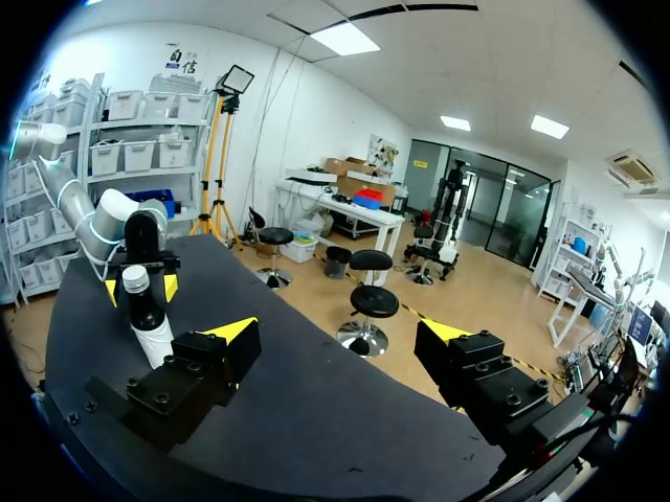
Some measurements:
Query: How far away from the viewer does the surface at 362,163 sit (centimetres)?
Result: About 367.1 centimetres.
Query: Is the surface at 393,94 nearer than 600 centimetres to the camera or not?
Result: Yes.
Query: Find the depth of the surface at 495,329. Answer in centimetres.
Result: About 174.7 centimetres.
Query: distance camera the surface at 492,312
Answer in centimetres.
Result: About 205.9 centimetres.
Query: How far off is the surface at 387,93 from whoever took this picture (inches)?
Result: About 118.0 inches.
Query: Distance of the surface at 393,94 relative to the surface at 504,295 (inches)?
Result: About 142.0 inches.
